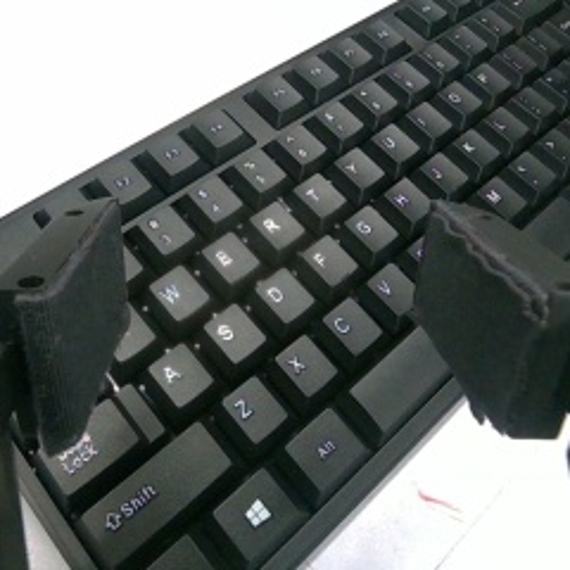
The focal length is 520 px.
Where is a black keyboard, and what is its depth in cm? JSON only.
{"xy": [521, 108], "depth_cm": 19.7}
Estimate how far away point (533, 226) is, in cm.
17.2
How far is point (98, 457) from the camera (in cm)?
12.6
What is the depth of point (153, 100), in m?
0.21
